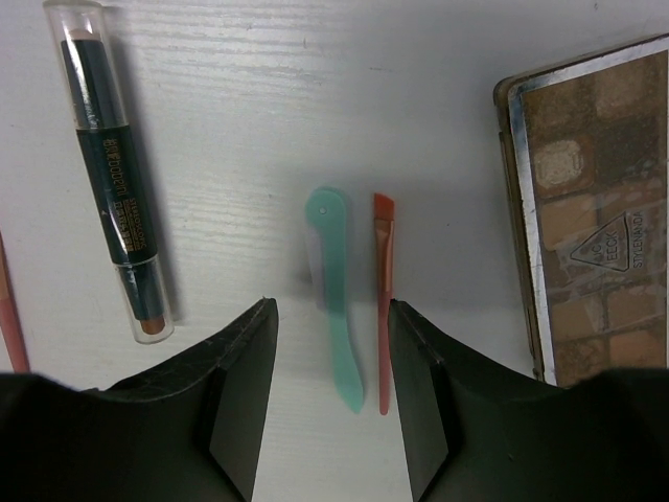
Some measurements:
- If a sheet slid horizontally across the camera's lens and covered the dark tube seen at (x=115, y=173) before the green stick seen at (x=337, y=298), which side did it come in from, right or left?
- left
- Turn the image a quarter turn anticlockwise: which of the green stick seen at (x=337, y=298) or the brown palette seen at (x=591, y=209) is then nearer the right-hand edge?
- the green stick
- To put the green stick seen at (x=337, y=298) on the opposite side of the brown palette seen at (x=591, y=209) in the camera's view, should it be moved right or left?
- right
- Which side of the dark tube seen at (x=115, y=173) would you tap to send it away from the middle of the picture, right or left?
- right
